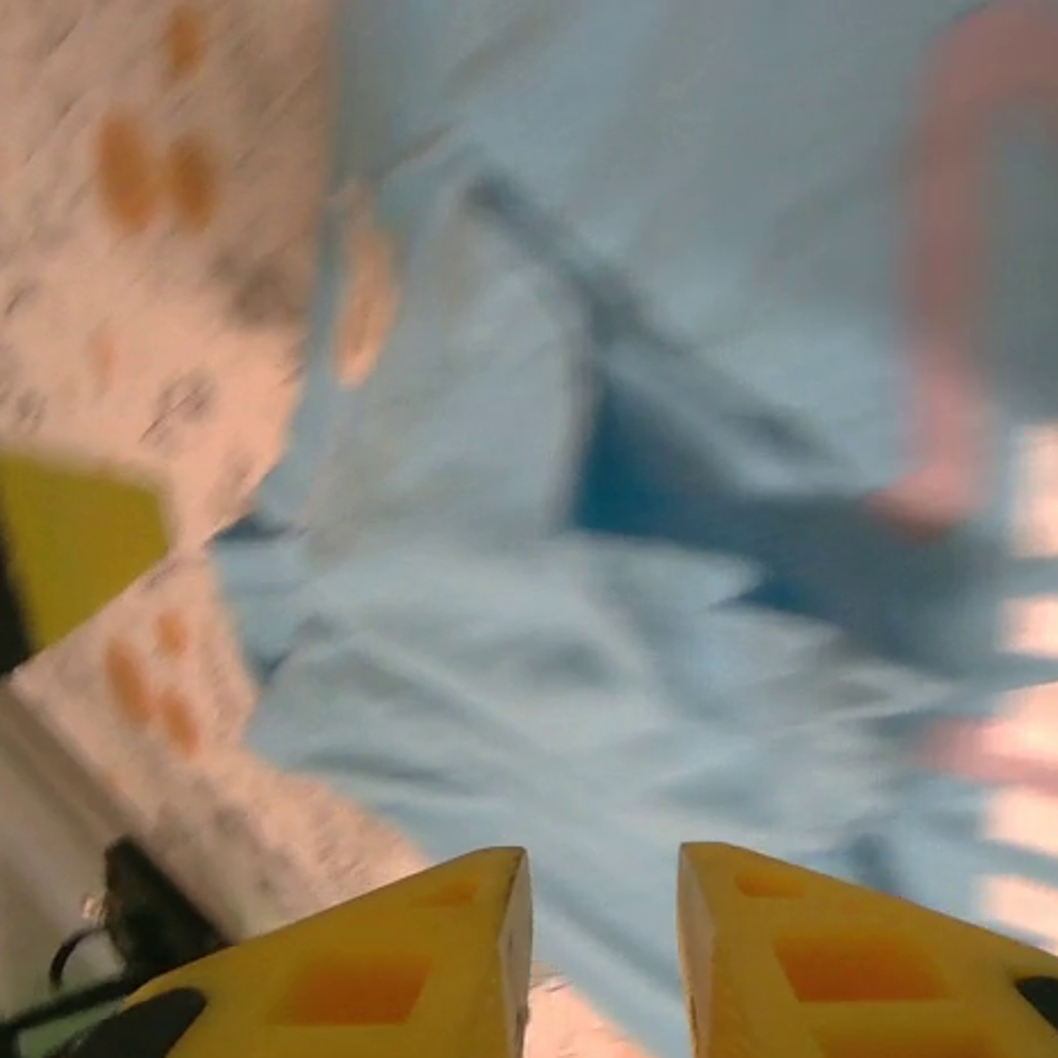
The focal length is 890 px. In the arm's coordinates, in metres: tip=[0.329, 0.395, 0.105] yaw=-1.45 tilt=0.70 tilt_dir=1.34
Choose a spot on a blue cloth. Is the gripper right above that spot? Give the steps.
Blue cloth: pixel (579, 597)
Spot straight below the gripper: (902, 653)
Error right in the image ~ -0.076 m
Error up in the image ~ -0.001 m
Image right, in the arm's axes = (cos(yaw), sin(yaw)) = (cos(-1.45), sin(-1.45)) = (0.121, -0.993)
Image up, in the arm's axes = (-sin(yaw), cos(yaw)) = (0.993, 0.121)
Move = error right * image right + error up * image up = -0.076 * (0.121, -0.993) + (-0.001) * (0.993, 0.121) = (-0.010, 0.075) m
Target = tip + move = (0.329, 0.395) + (-0.010, 0.075) = (0.319, 0.470) m
Distance to move = sqrt((-0.010)**2 + 0.075**2) = 0.076 m
Lined up (within 0.02 m)? 0.076 >= 0.02, so no
